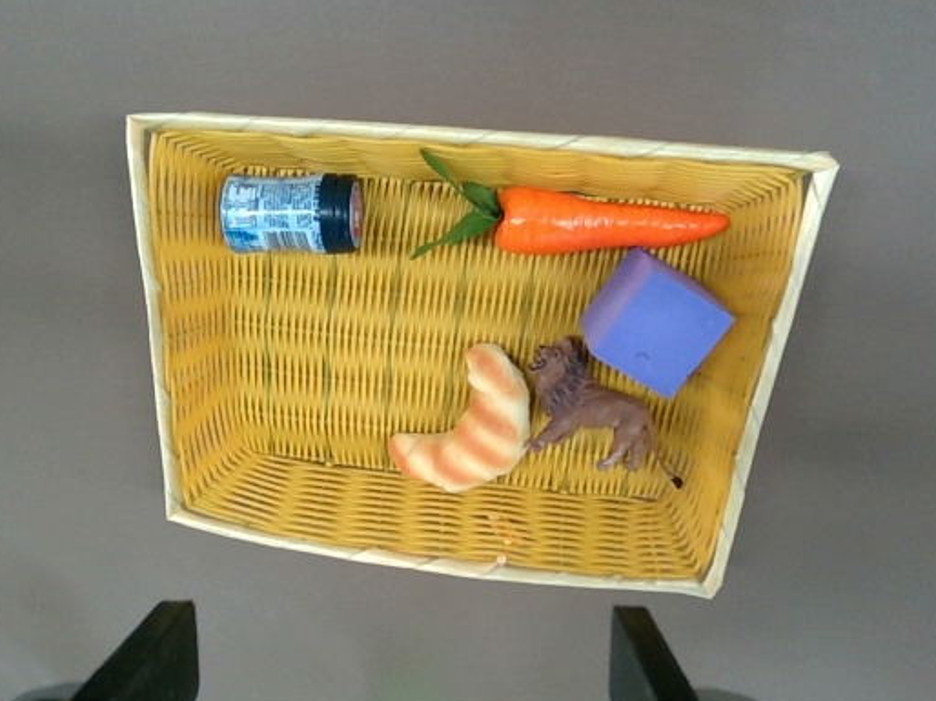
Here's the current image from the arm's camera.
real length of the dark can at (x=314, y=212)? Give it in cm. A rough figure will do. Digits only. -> 8
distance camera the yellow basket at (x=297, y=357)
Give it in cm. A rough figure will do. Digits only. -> 50
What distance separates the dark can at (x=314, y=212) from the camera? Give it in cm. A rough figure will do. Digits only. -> 41
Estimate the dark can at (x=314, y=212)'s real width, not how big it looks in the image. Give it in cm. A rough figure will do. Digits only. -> 4
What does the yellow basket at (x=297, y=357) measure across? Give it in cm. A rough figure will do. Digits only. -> 38
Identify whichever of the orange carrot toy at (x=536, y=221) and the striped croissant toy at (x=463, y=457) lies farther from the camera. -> striped croissant toy
